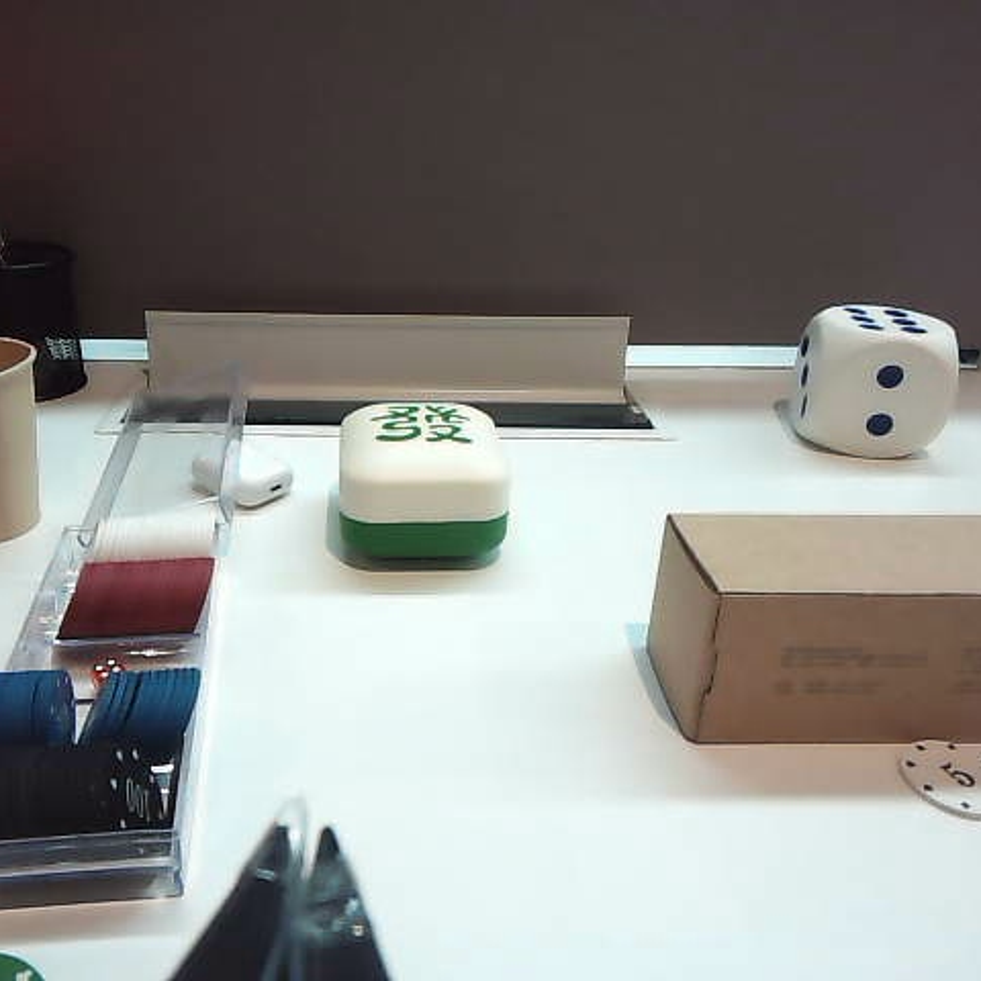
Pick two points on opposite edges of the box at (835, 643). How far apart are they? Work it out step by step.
Real size ≈ 9.0 cm
Opposite edges: (835, 516), (835, 742)
Size in pixels = 742 - 516 = 226 px
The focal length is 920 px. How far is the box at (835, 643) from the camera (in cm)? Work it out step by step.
Depth = focal length * real size / size in pixels = 920 * 9.0 / 226 = 36.6 cm
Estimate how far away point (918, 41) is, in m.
0.64
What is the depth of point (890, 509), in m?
0.54
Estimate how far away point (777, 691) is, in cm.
34.8
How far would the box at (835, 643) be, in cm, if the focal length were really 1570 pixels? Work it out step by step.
Depth = focal length * real size / size in pixels = 1570 * 9.0 / 226 = 62.5 cm
